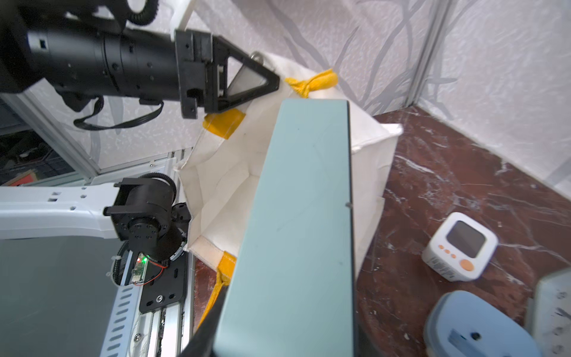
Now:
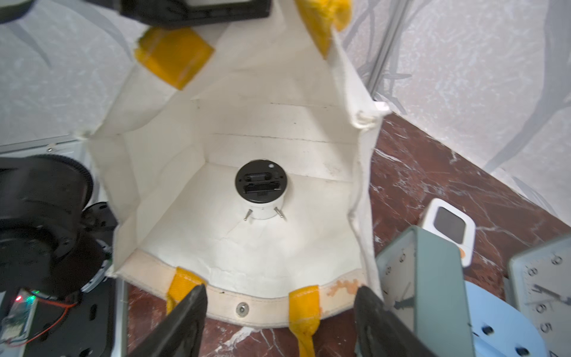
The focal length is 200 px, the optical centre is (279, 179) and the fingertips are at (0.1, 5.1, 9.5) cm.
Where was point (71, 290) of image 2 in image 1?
[165, 257]
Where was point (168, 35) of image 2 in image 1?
[219, 114]
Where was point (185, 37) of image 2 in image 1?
[228, 112]
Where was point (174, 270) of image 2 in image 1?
[222, 253]
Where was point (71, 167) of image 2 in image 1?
[165, 181]
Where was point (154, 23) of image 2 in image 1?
[212, 112]
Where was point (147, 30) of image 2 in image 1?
[207, 113]
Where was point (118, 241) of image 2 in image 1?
[191, 229]
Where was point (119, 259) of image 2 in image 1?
[191, 241]
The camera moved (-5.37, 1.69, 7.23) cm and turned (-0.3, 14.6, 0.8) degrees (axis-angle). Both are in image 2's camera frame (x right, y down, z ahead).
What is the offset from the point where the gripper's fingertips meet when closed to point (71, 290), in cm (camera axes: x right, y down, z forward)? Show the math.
Same point in image 1: (165, 257)
Lens distortion: small
Corrected for the turn = (165, 257) rotated by (0.3, -14.6, -0.8) degrees = (86, 275)
Shift in x = 86 - 71 = 15 px
Pixels from centre = 86 - 279 = -193 px
Depth = (focal length * move right - pixels from centre * move ahead) / shift = (200 * (-5.37) - (-193) * 7.23) / 15 = (-1074 - (-1395.39)) / 15 = 321.39 / 15 = 21.4 cm
Right of the camera: about -22.3 cm
Down from the camera: about 11.1 cm
From the fingertips = (right, down, depth) - fingertips = (-22.3, 11.1, 21.4) - (0.1, 5.1, 9.5) = (-22.4, 6.0, 11.9) cm
Between the fingers? no
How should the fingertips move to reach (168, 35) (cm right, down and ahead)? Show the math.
Same point in image 1: (219, 114)
Lens distortion: small
Corrected for the turn = (219, 114) rotated by (0.3, -14.6, -0.8) degrees = (156, 106)
Shift in y = 106 - 35 = 71 px
Pixels from centre = 106 - 179 = -73 px
Depth = (focal length * move down - pixels from centre * move ahead) / shift = (200 * 1.69 - (-73) * 7.23) / 71 = (338 - (-527.79)) / 71 = 865.79 / 71 = 12.2 cm
Right of the camera: about -6.8 cm
Down from the camera: about -8.2 cm
From the fingertips = (right, down, depth) - fingertips = (-6.8, -8.2, 12.2) - (0.1, 5.1, 9.5) = (-6.9, -13.3, 2.7) cm
Between the fingers? no
